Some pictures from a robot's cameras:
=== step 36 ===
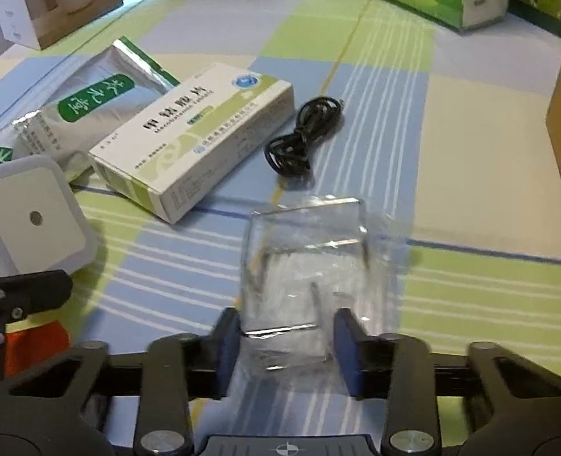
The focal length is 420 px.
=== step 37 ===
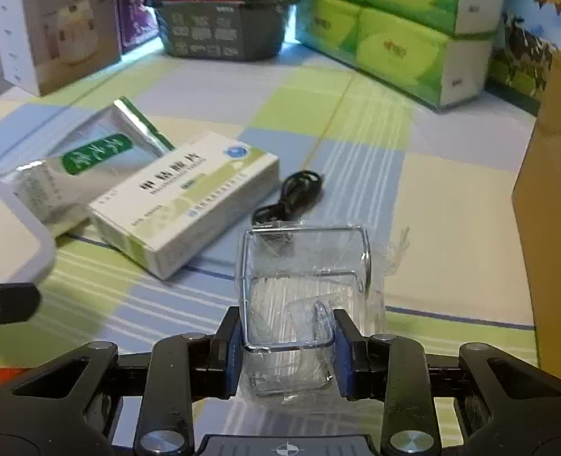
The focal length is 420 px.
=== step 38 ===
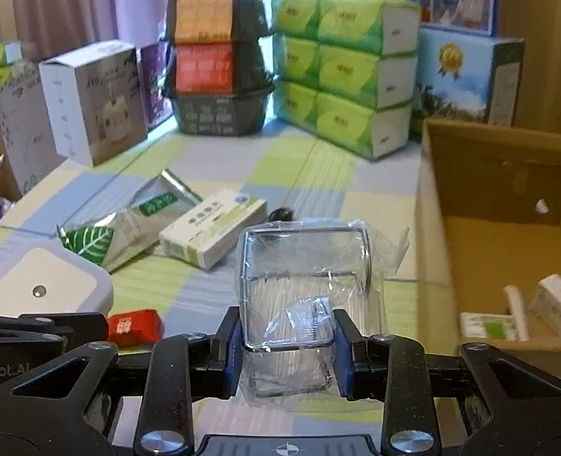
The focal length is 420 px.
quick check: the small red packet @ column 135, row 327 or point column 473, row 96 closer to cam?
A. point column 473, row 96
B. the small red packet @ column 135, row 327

B

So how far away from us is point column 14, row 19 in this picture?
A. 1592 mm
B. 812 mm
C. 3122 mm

A

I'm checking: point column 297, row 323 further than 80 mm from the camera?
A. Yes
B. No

A

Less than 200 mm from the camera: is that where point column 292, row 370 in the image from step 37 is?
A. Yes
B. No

A

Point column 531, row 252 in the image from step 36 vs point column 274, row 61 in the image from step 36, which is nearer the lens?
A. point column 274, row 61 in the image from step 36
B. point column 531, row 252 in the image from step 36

B

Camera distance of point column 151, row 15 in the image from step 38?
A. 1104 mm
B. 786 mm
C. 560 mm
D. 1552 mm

D

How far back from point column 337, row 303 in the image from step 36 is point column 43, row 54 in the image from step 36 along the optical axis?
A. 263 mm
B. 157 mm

A

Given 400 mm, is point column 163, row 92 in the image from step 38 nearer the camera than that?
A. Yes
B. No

B

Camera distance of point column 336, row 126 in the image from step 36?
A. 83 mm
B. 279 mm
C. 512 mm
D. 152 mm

B

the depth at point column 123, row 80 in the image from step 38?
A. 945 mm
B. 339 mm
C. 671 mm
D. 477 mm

C

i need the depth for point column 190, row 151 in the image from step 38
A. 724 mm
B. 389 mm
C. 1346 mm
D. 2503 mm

A

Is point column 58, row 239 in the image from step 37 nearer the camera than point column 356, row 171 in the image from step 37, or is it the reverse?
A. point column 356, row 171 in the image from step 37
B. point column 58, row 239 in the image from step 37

B

